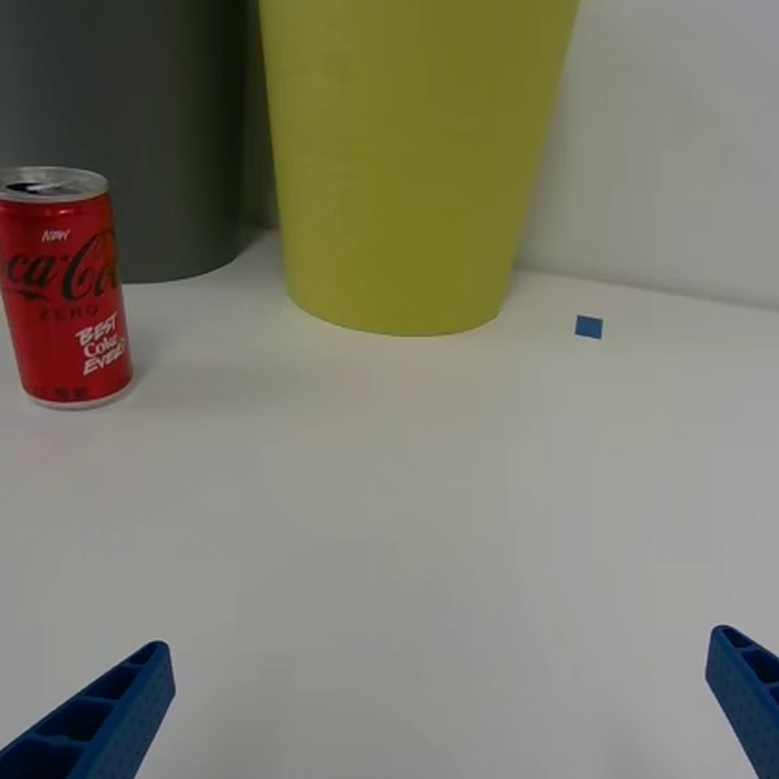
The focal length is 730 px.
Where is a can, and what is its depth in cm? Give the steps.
Location: (63, 289)
Opposite edges: (46, 167), (76, 406)
Size in pixels = sqrt((76 - 46)^2 + (406 - 167)^2) = 241 px
Physical size: about 11.2 cm
Depth = focal length * physical size / size in pixels = 730 * 11.2 / 241 = 33.9 cm
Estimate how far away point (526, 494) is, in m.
0.338
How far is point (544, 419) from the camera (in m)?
0.401
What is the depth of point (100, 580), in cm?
26.3
